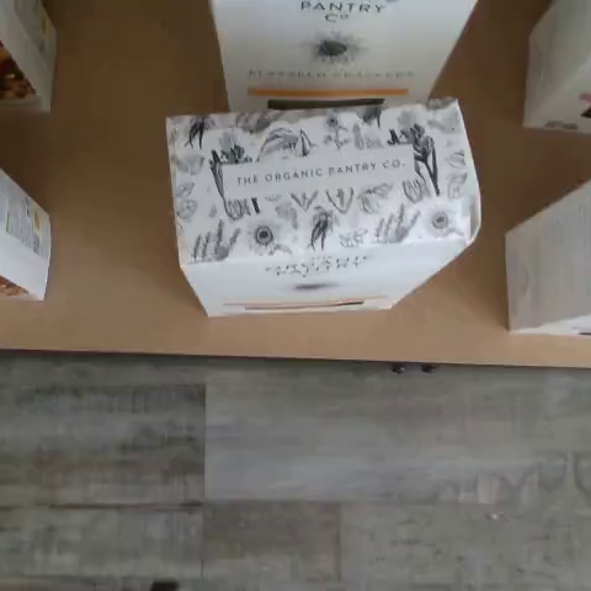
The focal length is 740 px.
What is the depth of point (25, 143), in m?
0.499
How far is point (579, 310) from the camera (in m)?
0.368
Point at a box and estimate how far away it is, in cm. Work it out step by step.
Position in the image: (310, 209)
Edge pixels: (176, 219), (479, 201)
Size in the image = √((479 - 176)² + (219 - 201)²) = 304 px
Real size ≈ 12.2 cm
Distance from the camera = focal length × real size / size in the image = 740 × 12.2 / 304 = 29.7 cm
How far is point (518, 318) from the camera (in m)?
0.456
